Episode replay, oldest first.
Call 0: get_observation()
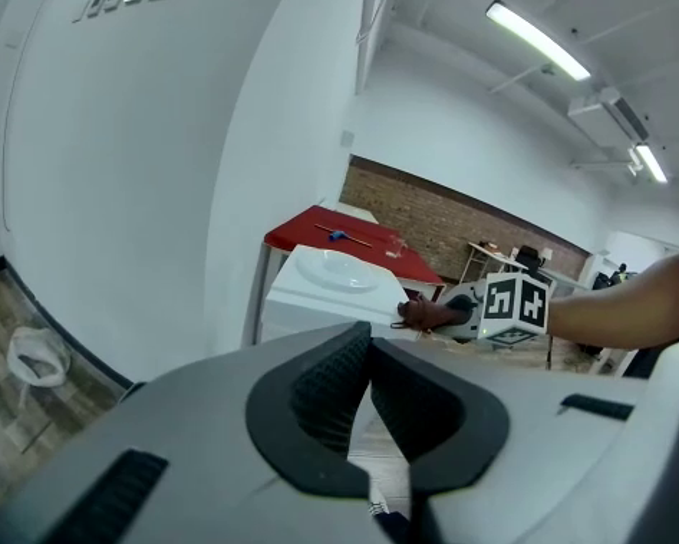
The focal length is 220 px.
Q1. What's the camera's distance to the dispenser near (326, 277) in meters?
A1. 0.41 m.

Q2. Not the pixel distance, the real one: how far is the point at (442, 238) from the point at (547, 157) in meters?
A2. 2.27 m.

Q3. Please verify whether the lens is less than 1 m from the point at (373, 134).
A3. No.

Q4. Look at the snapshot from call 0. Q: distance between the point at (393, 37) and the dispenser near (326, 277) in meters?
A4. 3.25 m.

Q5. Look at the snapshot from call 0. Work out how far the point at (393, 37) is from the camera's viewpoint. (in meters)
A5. 1.70 m.

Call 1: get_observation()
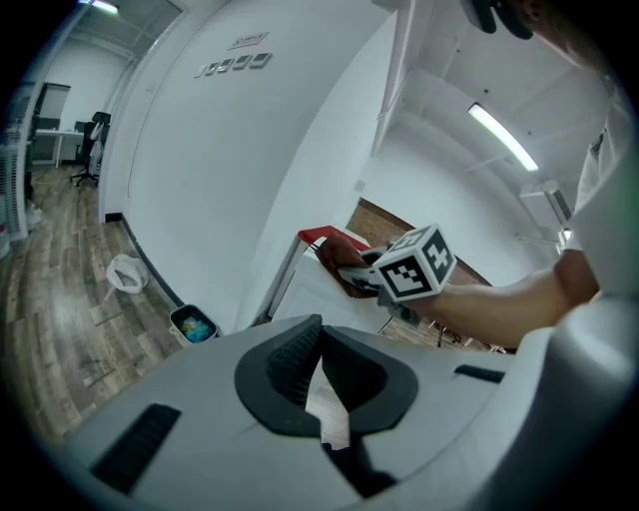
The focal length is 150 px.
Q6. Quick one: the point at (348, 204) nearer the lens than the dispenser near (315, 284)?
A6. No.

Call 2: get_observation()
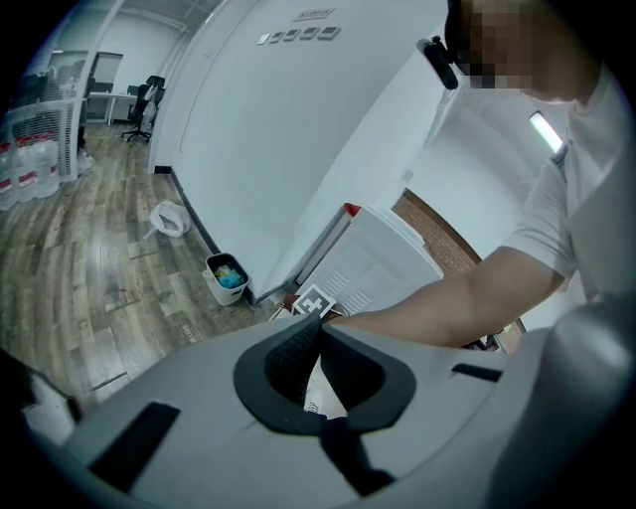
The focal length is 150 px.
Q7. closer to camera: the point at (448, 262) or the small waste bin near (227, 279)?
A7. The small waste bin near (227, 279).

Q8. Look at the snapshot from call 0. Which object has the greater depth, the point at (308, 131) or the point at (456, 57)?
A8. The point at (456, 57).

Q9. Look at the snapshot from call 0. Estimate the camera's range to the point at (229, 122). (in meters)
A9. 0.35 m.

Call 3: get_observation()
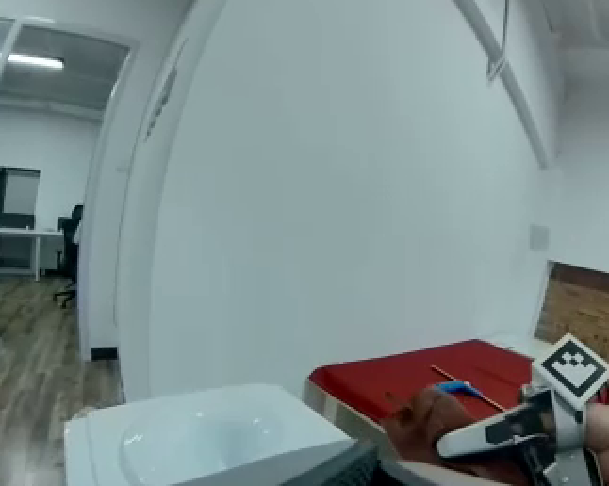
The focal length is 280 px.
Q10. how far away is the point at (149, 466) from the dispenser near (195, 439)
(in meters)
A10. 0.06 m.

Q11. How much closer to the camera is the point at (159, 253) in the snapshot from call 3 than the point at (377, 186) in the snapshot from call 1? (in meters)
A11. 1.99 m.

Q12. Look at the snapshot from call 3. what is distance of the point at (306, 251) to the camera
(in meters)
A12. 0.66 m.

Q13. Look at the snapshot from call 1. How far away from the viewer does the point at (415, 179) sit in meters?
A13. 2.29 m.

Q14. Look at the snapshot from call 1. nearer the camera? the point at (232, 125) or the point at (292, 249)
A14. The point at (232, 125).

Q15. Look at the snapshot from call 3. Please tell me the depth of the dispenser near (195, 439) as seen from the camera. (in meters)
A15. 0.24 m.

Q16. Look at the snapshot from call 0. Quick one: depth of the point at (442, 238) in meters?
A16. 2.90 m.

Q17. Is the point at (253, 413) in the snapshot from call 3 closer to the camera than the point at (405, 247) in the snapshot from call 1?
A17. No.

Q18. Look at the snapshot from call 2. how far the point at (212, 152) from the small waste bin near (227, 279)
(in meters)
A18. 0.83 m.

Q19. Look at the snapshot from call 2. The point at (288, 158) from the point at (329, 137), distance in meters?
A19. 0.18 m.

